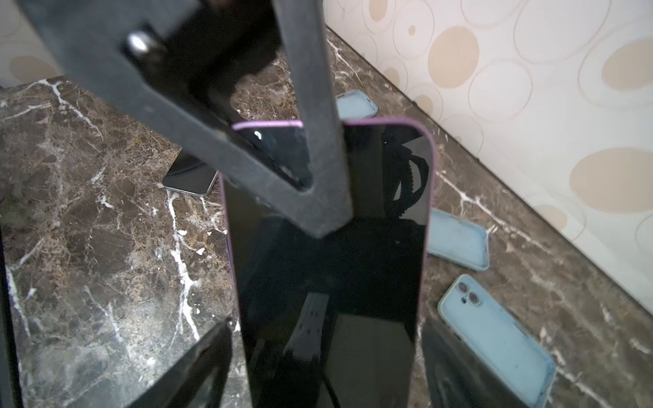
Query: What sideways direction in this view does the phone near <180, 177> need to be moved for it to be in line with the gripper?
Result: Right
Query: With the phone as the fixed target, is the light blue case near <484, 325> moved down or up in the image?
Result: Up
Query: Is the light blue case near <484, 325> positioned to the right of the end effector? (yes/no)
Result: Yes
